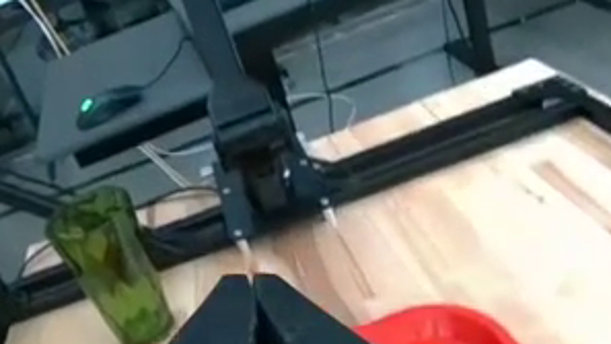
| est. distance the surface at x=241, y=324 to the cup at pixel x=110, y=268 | 23.7 inches. |
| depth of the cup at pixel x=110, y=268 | 25.6 inches. |
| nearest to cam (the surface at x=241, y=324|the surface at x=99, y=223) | The surface at x=241, y=324. |
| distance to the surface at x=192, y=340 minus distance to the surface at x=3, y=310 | -28.4 inches. |
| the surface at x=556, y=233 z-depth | 27.0 inches. |
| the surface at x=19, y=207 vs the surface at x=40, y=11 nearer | The surface at x=19, y=207. |
